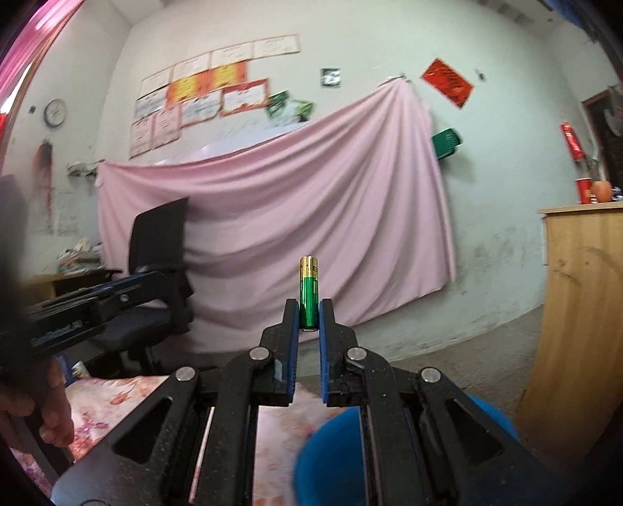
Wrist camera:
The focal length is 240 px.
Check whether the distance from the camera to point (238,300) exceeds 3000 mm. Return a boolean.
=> false
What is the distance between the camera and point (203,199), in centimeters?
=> 104.4 cm
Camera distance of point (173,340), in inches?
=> 41.5 in
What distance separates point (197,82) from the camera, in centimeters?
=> 110.6 cm
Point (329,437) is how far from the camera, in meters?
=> 0.250 m
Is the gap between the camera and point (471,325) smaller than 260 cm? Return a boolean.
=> true
